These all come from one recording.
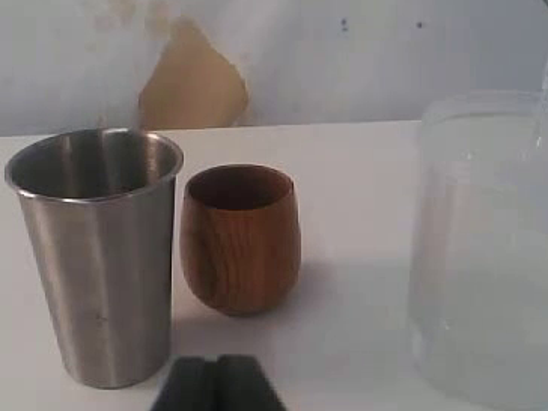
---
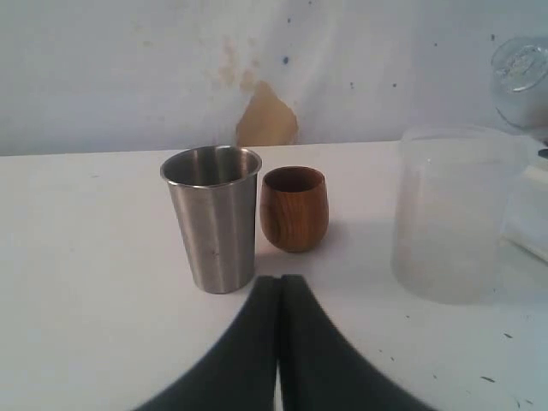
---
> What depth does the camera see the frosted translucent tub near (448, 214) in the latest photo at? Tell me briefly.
333 mm.
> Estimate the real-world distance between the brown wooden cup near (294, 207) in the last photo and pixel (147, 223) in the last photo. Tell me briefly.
203 mm or so.
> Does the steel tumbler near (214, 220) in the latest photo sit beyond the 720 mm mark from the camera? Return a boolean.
False
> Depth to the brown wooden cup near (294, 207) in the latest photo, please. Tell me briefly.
That's 428 mm.
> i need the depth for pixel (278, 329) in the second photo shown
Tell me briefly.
I'd estimate 94 mm.
